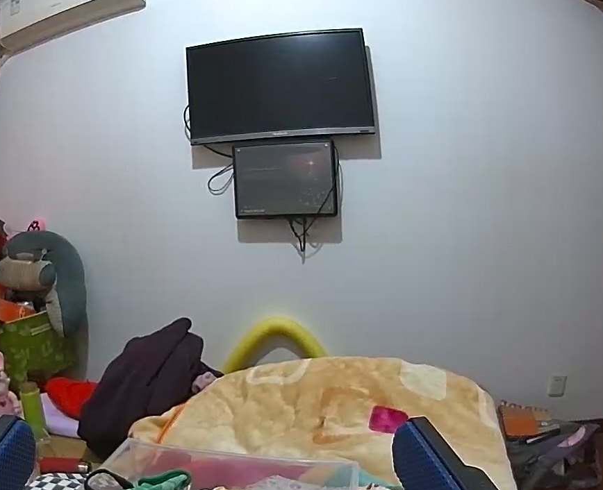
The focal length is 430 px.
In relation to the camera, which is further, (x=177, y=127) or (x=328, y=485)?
(x=177, y=127)

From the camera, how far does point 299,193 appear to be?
162.1 centimetres

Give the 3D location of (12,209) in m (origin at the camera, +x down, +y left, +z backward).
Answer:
(-0.230, 1.451, -1.841)

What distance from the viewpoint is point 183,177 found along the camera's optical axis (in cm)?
174.3

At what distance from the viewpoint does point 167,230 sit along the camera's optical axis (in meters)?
1.765

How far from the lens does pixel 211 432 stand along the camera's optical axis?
810 millimetres

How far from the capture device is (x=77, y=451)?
3.066 feet

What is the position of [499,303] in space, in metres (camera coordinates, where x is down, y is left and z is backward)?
(0.211, -0.827, -1.636)

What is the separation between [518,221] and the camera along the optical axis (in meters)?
1.604

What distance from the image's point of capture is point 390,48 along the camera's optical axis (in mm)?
1616

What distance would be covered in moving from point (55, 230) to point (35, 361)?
26.14 inches

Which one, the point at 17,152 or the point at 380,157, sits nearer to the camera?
the point at 380,157

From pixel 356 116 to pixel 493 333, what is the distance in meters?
1.017

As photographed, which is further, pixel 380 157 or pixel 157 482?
pixel 380 157

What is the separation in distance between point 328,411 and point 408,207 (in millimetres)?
1000

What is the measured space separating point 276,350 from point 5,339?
43.91 inches

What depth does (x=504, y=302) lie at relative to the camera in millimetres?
1631

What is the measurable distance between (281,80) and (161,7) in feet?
2.346

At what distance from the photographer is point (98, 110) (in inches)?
69.49

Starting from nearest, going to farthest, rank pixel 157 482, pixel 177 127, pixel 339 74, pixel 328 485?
1. pixel 157 482
2. pixel 328 485
3. pixel 339 74
4. pixel 177 127

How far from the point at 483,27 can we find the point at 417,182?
78.0 cm

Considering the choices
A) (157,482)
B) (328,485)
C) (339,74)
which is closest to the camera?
(157,482)

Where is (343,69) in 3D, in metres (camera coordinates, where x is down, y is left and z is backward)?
(-0.683, -0.187, -1.575)
